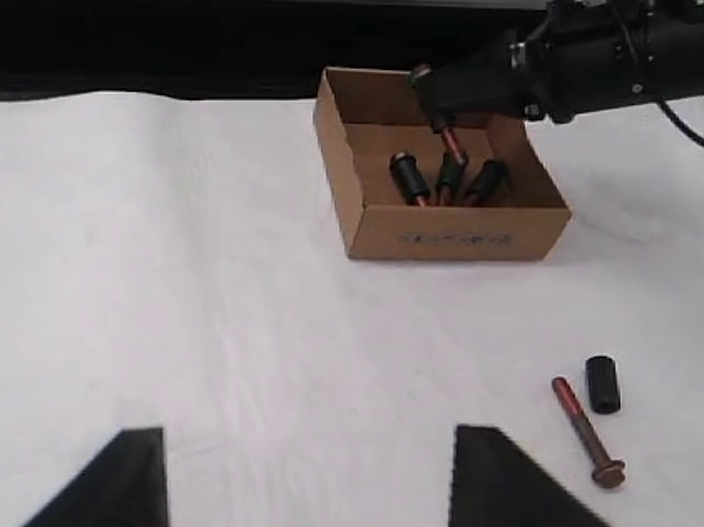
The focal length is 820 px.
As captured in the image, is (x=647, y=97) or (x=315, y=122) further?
(x=315, y=122)

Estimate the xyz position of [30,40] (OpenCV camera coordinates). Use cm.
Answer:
(-25.0, -17.4, 63.4)

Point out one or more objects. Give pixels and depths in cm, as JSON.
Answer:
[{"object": "box", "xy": [452, 236], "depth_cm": 57.9}]

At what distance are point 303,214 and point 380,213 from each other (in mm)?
76

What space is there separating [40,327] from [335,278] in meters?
0.195

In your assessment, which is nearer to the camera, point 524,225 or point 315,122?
point 524,225

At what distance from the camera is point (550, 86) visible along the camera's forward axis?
1.700ft

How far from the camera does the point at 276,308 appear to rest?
541mm

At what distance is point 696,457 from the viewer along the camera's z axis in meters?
0.540

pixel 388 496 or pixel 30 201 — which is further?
pixel 30 201

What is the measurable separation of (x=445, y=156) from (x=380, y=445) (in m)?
0.244

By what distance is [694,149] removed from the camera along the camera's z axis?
0.755 meters

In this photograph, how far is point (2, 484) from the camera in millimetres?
428

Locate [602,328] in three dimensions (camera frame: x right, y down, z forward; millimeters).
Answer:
(175, 46, 593)

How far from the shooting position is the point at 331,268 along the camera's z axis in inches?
22.56

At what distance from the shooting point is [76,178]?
0.573 m

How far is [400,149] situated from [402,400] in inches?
9.08

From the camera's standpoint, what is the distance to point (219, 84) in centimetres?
70.7
